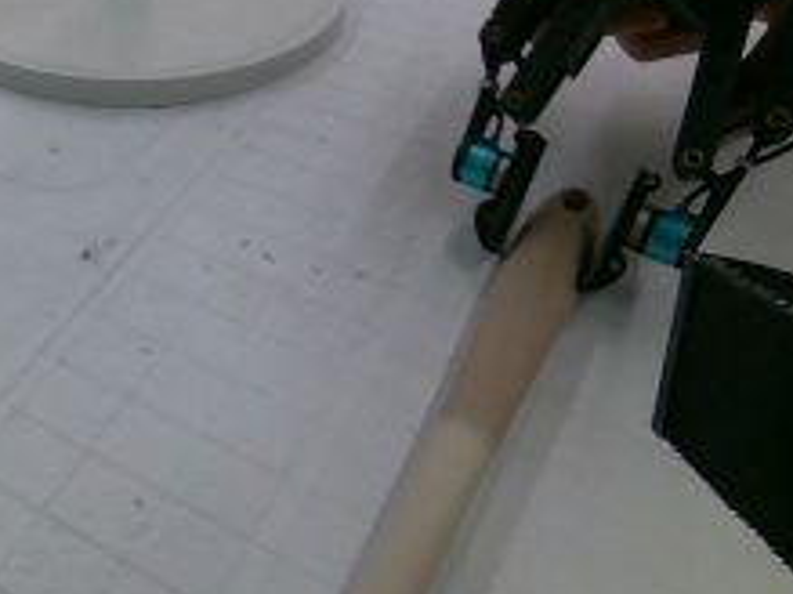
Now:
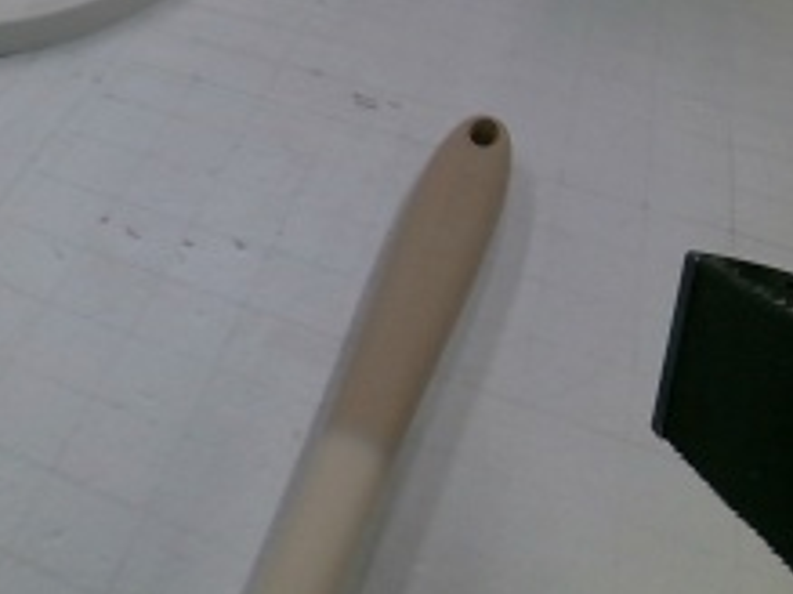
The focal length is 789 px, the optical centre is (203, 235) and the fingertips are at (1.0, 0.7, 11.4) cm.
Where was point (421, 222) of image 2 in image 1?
[522, 267]
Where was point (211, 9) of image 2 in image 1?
[335, 85]
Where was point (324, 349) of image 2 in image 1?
[433, 365]
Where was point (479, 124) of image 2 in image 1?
[572, 195]
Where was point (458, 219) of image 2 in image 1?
[554, 266]
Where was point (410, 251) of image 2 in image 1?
[512, 289]
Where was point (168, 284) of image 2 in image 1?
[300, 300]
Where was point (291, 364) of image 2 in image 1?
[405, 374]
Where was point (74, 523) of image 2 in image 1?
[222, 477]
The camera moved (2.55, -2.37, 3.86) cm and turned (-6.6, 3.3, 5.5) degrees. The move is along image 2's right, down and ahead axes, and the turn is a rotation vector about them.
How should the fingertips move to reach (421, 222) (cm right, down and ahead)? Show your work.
Same point in image 1: (522, 267)
Lens distortion: small
With the camera's turn undone = (522, 267) rotated by (6.6, -3.3, -5.5) degrees = (469, 148)
Shift in y = 148 - 222 = -74 px
Pixels from centre = 148 - 235 = -87 px
Depth = (focal length * move down - pixels from centre * move ahead) / shift = (789 * (-2.37) - (-87) * 3.86) / (-74) = (-1869.93 - (-335.82)) / (-74) = -1534.11 / (-74) = 20.7 cm
Right of the camera = (x - centre x) * depth / focal length = (421 - 203) * 20.7 / 789 = 5.7 cm
Down from the camera = (y - centre y) * depth / focal length = (222 - 235) * 20.7 / 789 = -0.3 cm
From the fingertips = (right, down, depth) - fingertips = (5.7, -0.3, 20.7) - (1.0, 0.7, 11.4) = (4.7, -1.0, 9.3) cm
Between the fingers? no
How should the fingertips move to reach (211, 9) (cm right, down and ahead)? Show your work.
Same point in image 1: (335, 85)
Lens distortion: small
With the camera's turn undone = (335, 85) rotated by (6.6, -3.3, -5.5) degrees = (272, -20)
Shift in x = 272 - 211 = 61 px
Pixels from centre = 272 - 203 = 69 px
Depth = (focal length * move right - pixels from centre * move ahead) / shift = (789 * 2.55 - 69 * 3.86) / 61 = (2011.95 - 266.34) / 61 = 1745.61 / 61 = 28.6 cm
Right of the camera = (x - centre x) * depth / focal length = (211 - 203) * 28.6 / 789 = 0.3 cm
Down from the camera = (y - centre y) * depth / focal length = (9 - 235) * 28.6 / 789 = -8.2 cm
From the fingertips = (right, down, depth) - fingertips = (0.3, -8.2, 28.6) - (1.0, 0.7, 11.4) = (-0.7, -8.9, 17.2) cm
Between the fingers? no
